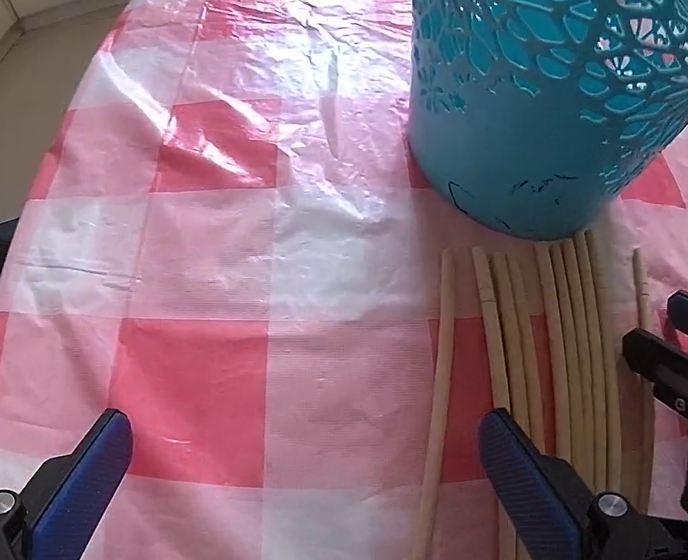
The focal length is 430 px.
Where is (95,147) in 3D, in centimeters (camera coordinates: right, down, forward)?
(-11.9, -6.6, 17.7)

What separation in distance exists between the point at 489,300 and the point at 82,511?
144mm

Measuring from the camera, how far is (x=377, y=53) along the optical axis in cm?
21.4

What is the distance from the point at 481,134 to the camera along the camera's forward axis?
131 mm

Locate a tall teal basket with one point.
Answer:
(551, 117)

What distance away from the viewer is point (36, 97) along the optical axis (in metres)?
0.81

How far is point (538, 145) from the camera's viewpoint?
0.12m

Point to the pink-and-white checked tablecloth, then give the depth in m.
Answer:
[202,327], 0.144 m

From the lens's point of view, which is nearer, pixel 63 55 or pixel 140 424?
pixel 140 424

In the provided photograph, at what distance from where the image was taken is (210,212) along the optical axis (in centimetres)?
16.5

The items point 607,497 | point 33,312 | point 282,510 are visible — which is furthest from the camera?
point 33,312

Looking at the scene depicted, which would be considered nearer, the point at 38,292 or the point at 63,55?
the point at 38,292

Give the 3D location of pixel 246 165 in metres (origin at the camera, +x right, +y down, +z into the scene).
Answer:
(-0.041, -0.049, 0.176)

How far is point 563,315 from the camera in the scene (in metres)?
0.15

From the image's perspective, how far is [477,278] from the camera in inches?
6.14

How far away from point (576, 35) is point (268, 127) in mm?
140

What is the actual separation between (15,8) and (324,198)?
149.3 cm

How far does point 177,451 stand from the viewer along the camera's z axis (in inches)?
4.90

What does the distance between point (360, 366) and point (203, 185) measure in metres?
0.10
